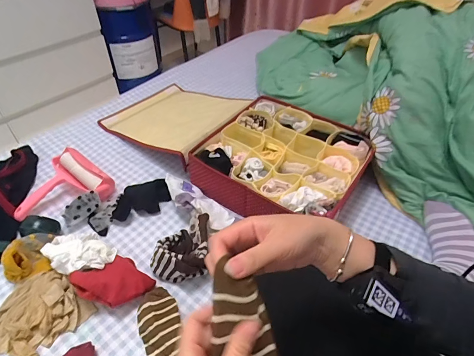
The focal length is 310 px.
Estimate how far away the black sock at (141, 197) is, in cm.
70.5
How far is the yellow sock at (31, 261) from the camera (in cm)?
57.6
